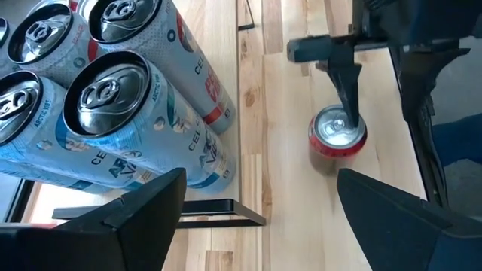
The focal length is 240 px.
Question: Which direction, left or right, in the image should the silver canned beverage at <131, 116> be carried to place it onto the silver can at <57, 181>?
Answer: left

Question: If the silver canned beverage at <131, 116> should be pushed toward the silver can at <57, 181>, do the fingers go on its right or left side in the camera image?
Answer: right

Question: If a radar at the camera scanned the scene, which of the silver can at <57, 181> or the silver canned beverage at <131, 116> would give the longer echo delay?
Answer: the silver can

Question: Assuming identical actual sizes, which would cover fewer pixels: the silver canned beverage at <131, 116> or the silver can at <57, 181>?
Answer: the silver can

